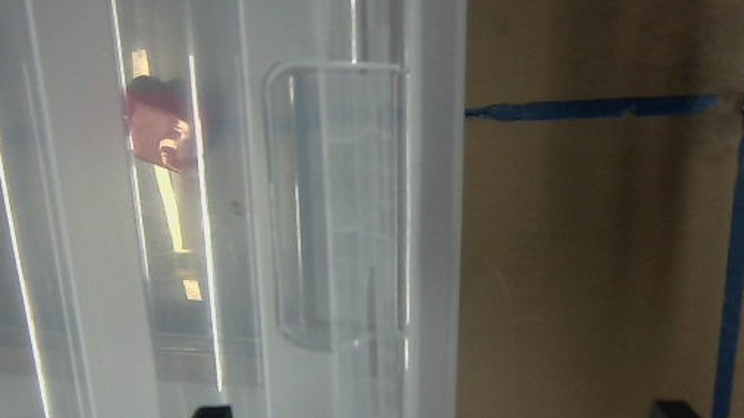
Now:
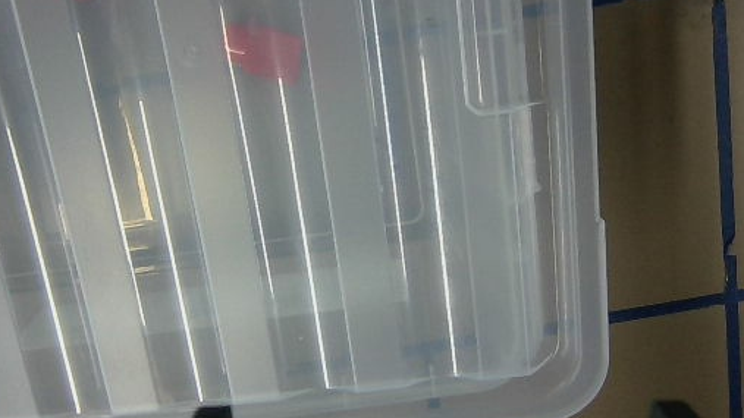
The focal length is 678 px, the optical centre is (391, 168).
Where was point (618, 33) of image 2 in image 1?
[609, 154]
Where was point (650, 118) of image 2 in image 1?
[638, 264]
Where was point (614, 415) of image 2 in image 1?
out of view
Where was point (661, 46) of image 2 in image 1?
[664, 178]
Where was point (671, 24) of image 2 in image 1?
[681, 153]
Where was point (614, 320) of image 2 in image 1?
out of view
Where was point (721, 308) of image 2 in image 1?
out of view
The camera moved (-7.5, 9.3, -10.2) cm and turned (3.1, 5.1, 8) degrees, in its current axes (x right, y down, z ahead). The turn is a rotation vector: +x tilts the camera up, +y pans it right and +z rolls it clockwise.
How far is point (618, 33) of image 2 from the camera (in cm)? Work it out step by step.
Same point in image 1: (609, 154)
Lens distortion: small
Corrected for the turn = (609, 154) rotated by (-3.1, -5.1, -8) degrees = (543, 165)
Disparity in y = 165 − 33 = 132 px
Pixels from centre = 165 − 168 = -3 px
Depth = (focal length × move down − pixels from centre × move ahead) ÷ disparity = (678 × 9.3 − (-3) × (-10.2)) ÷ 132 = (6305.4 − 30.6) ÷ 132 = 6274.8 ÷ 132 = 47.5 cm
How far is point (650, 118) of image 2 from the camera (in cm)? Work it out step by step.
Same point in image 1: (638, 264)
Lens distortion: small
Corrected for the turn = (638, 264) rotated by (-3.1, -5.1, -8) degrees = (586, 268)
Disparity in y = 268 − 118 = 150 px
Pixels from centre = 268 − 168 = 100 px
Depth = (focal length × move down − pixels from centre × move ahead) ÷ disparity = (678 × 9.3 − 100 × (-10.2)) ÷ 150 = (6305.4 − (-1020)) ÷ 150 = 7325.4 ÷ 150 = 48.8 cm
